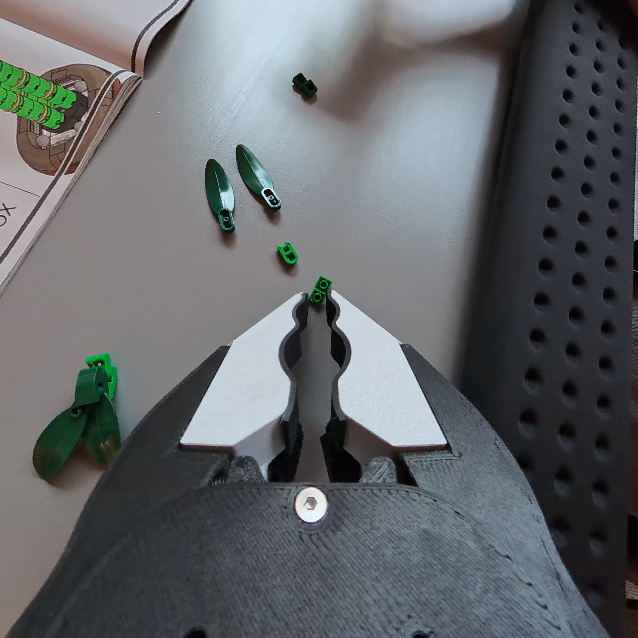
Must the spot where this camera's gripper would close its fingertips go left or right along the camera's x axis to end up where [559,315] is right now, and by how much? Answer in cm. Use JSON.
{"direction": "right", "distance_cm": 13.5}

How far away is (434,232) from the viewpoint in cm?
17.6

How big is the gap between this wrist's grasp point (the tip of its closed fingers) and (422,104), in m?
0.17

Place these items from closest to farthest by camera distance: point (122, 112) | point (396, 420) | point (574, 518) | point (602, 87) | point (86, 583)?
point (86, 583) < point (396, 420) < point (574, 518) < point (122, 112) < point (602, 87)

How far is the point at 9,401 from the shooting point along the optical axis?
0.13 m

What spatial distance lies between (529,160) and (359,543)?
22.6 centimetres

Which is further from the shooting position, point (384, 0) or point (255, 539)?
point (384, 0)

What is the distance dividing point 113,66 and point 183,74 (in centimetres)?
4.0

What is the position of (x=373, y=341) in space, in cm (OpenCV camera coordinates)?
(2.0, 0.8, 9.7)

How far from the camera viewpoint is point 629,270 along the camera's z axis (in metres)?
0.17

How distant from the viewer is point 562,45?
193 millimetres

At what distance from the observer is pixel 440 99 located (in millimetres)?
199

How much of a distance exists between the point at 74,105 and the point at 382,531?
24.5 centimetres

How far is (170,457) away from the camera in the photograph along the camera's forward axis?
6.2 cm

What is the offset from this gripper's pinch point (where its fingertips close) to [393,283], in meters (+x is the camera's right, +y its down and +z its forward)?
(0.047, -0.008, 0.012)

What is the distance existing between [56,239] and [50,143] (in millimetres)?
57

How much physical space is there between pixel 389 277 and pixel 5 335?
204mm

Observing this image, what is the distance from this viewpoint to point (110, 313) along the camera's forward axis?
0.459ft

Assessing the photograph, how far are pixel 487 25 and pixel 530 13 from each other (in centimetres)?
3.0

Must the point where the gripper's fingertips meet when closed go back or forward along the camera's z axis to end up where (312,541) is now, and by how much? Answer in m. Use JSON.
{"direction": "back", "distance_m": 0.107}

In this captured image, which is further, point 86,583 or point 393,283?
point 393,283

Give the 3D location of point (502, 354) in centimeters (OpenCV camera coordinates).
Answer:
(9.8, 1.9, 14.2)

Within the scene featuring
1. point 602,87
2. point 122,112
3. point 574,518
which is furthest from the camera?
point 602,87

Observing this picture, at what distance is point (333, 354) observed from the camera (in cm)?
11.2

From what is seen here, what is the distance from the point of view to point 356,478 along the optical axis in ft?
0.46

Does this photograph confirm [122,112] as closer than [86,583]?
No

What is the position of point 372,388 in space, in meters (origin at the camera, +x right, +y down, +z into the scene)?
(0.016, 0.020, 0.079)
